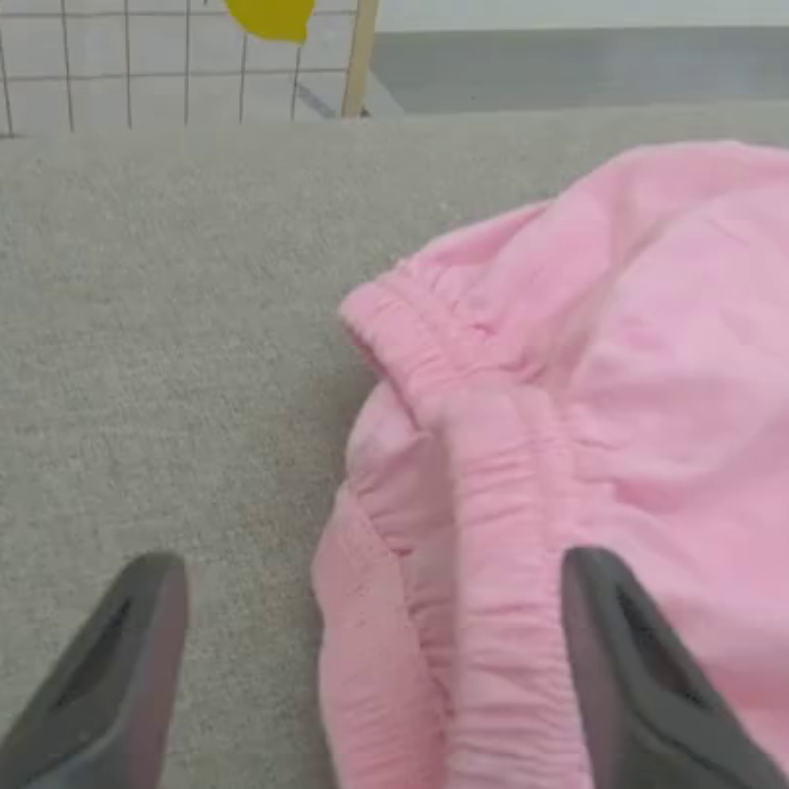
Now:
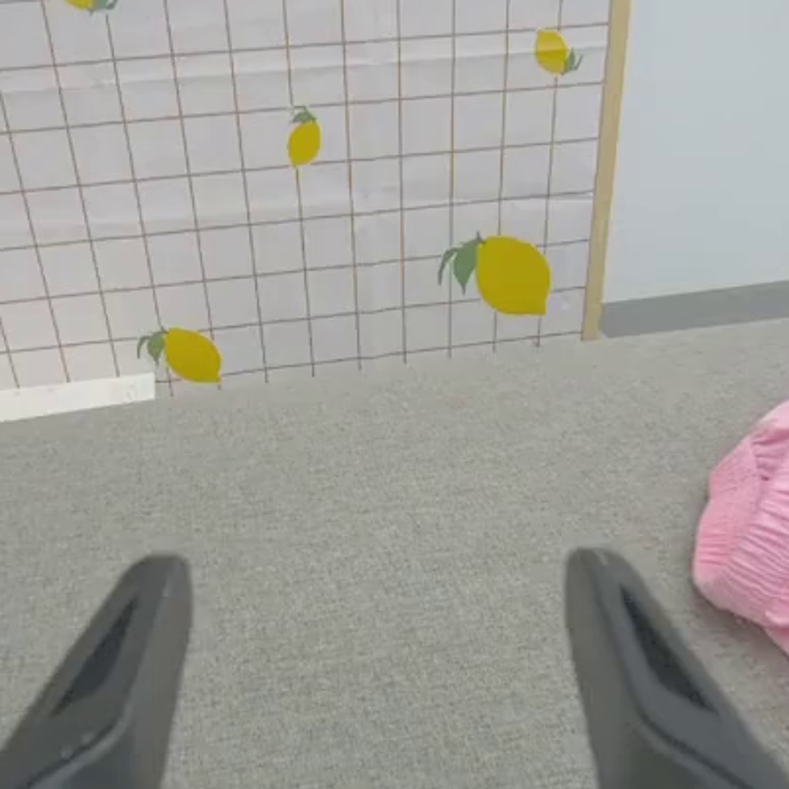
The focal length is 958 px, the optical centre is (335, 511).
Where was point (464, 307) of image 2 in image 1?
[205, 22]
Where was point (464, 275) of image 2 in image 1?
out of view
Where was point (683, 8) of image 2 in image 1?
out of view
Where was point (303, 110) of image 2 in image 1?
out of view
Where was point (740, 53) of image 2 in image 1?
out of view
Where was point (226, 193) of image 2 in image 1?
out of view
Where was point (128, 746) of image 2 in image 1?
on the gripper
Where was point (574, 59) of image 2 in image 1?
out of view
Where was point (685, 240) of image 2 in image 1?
out of view
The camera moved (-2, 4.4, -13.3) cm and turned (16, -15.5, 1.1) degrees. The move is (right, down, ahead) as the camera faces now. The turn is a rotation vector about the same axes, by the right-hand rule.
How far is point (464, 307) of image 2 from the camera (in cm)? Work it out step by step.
Same point in image 1: (205, 22)
Lens distortion: small
Corrected for the turn = (205, 22) rotated by (-16, 15.5, -1.1) degrees = (461, 325)
Shift in y = 325 − 307 = 18 px
Pixels from centre = 325 − 511 = -186 px
Depth = (focal length × move down − pixels from centre × move ahead) ÷ shift = (958 × 4.4 − (-186) × (-13.3)) ÷ 18 = (4215.2 − 2473.8) ÷ 18 = 1741.4 ÷ 18 = 96.7 cm
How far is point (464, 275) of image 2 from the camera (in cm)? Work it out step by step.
Same point in image 1: out of view, so can't triangulate
Estimated depth ≈ 97.2 cm
